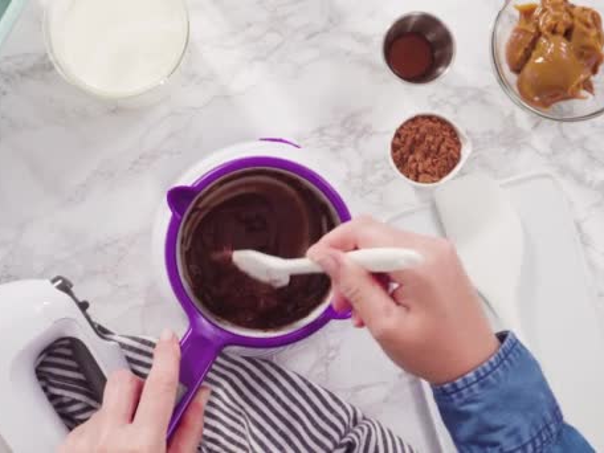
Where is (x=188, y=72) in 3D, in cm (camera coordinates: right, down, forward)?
(-13, -17, 74)

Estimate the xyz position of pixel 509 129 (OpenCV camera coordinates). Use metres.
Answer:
(0.24, -0.11, 0.77)

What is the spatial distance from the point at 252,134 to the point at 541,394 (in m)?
0.40

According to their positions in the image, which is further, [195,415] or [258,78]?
[258,78]

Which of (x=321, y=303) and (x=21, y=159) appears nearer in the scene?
(x=321, y=303)

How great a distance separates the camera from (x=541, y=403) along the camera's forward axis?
60 centimetres

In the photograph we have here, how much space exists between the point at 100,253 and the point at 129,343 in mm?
115

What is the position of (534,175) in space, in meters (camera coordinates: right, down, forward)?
(0.26, -0.06, 0.76)

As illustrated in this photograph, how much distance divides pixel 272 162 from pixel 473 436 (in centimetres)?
30

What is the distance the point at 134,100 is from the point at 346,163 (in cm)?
24

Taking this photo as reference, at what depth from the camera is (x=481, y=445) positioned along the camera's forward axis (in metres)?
0.60

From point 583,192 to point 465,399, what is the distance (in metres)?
0.33

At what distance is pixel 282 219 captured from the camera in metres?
0.63

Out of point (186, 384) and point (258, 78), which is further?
point (258, 78)

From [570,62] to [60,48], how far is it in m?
0.53

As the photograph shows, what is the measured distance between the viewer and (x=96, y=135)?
73 centimetres

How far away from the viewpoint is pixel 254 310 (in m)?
0.61

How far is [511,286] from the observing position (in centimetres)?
73

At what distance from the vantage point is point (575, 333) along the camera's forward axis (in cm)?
77

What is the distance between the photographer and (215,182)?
59 centimetres

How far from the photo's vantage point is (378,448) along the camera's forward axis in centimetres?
70
